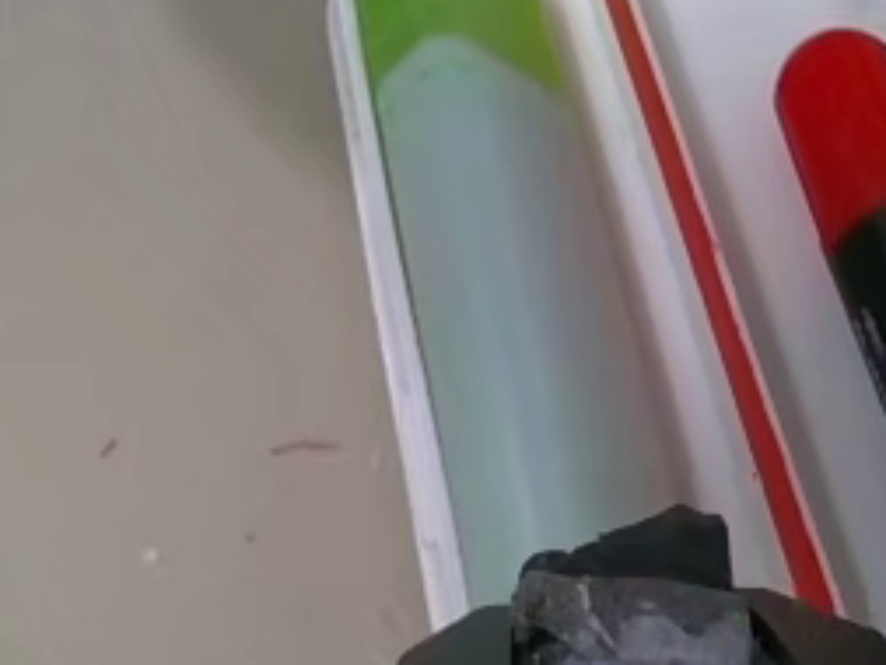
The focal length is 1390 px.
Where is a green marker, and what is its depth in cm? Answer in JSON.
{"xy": [551, 449], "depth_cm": 15.2}
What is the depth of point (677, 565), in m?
0.097
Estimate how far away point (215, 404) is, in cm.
18.1
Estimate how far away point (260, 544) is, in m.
0.171
